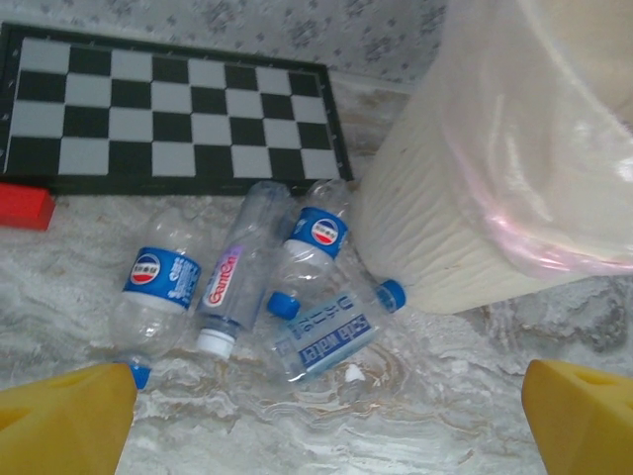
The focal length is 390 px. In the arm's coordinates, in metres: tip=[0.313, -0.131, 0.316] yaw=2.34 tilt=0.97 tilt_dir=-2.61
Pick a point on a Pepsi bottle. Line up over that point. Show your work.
Pepsi bottle: pixel (158, 287)
Where the gripper would land: (215, 424)
Error right in the picture: about -0.065 m
Error up in the picture: about 0.100 m
Picture right, in the arm's axes = (cos(yaw), sin(yaw)) = (cos(2.34), sin(2.34)) = (-0.696, 0.718)
Picture up, in the arm's axes = (-sin(yaw), cos(yaw)) = (-0.718, -0.696)
Move = error right * picture right + error up * picture up = -0.065 * (-0.696, 0.718) + 0.100 * (-0.718, -0.696) = (-0.027, -0.116) m
Target = tip + move = (0.313, -0.131) + (-0.027, -0.116) = (0.286, -0.247) m
Distance to move = sqrt((-0.027)^2 + (-0.116)^2) = 0.119 m
Lined up to begin with (within 0.02 m)? 0.119 >= 0.02, so no
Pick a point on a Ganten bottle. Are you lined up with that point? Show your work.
Ganten bottle: pixel (233, 282)
Where the gripper would land: (215, 424)
Error right in the picture: about -0.003 m
Error up in the picture: about 0.114 m
Picture right, in the arm's axes = (cos(yaw), sin(yaw)) = (cos(2.34), sin(2.34)) = (-0.696, 0.718)
Picture up, in the arm's axes = (-sin(yaw), cos(yaw)) = (-0.718, -0.696)
Move = error right * picture right + error up * picture up = -0.003 * (-0.696, 0.718) + 0.114 * (-0.718, -0.696) = (-0.080, -0.081) m
Target = tip + move = (0.313, -0.131) + (-0.080, -0.081) = (0.233, -0.212) m
Distance to move = sqrt((-0.080)^2 + (-0.081)^2) = 0.114 m
Lined up (within 0.02 m)? 0.114 >= 0.02, so no
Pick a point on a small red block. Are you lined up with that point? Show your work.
Small red block: pixel (25, 206)
Where the gripper would land: (215, 424)
Error right in the picture: about -0.190 m
Error up in the picture: about 0.169 m
Picture right, in the arm's axes = (cos(yaw), sin(yaw)) = (cos(2.34), sin(2.34)) = (-0.696, 0.718)
Picture up, in the arm's axes = (-sin(yaw), cos(yaw)) = (-0.718, -0.696)
Move = error right * picture right + error up * picture up = -0.190 * (-0.696, 0.718) + 0.169 * (-0.718, -0.696) = (0.011, -0.254) m
Target = tip + move = (0.313, -0.131) + (0.011, -0.254) = (0.324, -0.385) m
Distance to move = sqrt(0.011^2 + (-0.254)^2) = 0.254 m
Lined up (within 0.02 m)? 0.254 >= 0.02, so no
